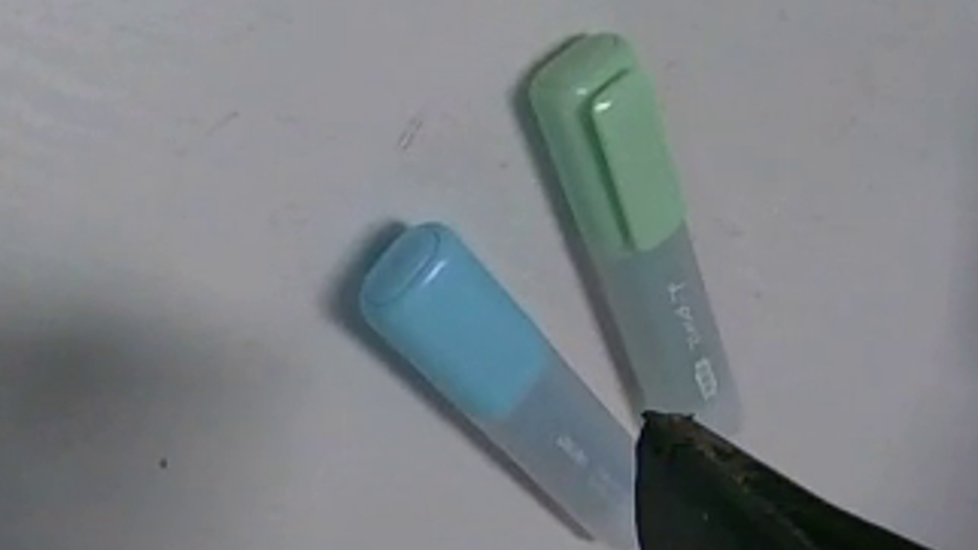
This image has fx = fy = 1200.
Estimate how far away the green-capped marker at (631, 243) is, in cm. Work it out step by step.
True size ≈ 2.0 cm
Edge pixels: (591, 257), (683, 226)
Apparent size = √((683 - 591)² + (257 - 226)²) = 97 px
Depth = focal length × true size / apparent size = 1200 × 2.0 / 97 = 24.7 cm
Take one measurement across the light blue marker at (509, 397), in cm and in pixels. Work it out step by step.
True size ≈ 2.3 cm
Edge pixels: (476, 431), (554, 354)
Apparent size = √((554 - 476)² + (431 - 354)²) = 110 px
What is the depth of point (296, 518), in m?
0.25
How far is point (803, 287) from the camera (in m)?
0.31
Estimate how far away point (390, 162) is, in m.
0.23
